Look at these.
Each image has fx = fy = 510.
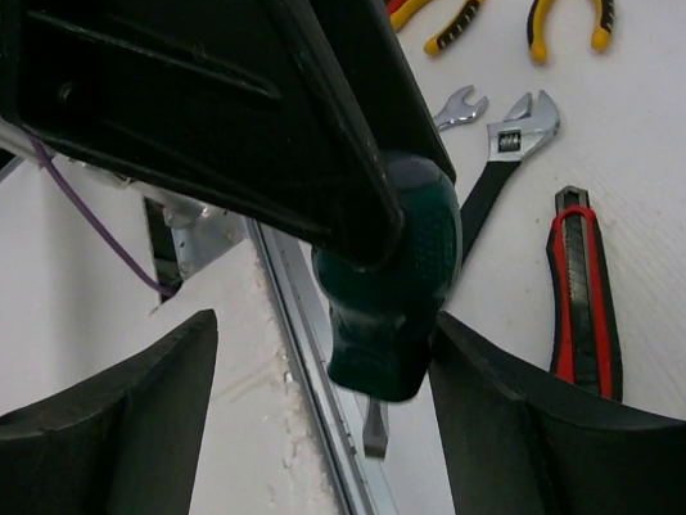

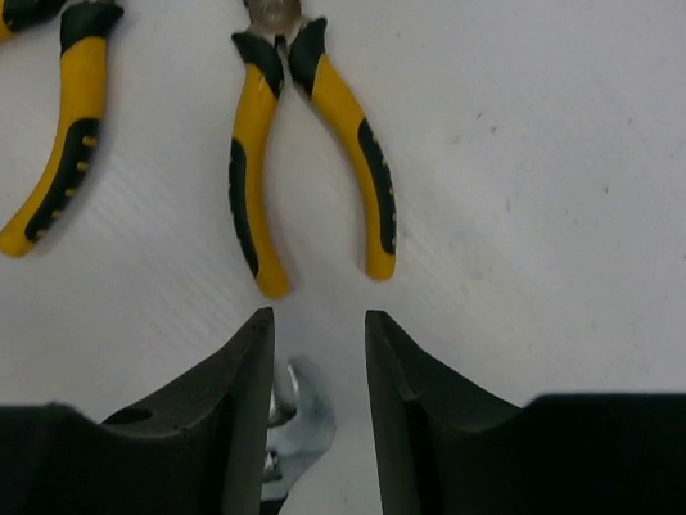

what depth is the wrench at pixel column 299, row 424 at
19.7 centimeters.
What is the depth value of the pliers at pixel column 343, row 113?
17.8 centimeters.
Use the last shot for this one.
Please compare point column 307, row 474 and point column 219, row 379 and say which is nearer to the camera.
Point column 219, row 379.
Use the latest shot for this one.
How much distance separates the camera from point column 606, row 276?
20.9 centimeters.
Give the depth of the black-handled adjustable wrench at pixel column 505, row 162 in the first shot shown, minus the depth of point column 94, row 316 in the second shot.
17.3 centimeters.
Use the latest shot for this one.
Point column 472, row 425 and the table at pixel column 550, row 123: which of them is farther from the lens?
The table at pixel column 550, row 123.
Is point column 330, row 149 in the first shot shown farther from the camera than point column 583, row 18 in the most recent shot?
Nope.
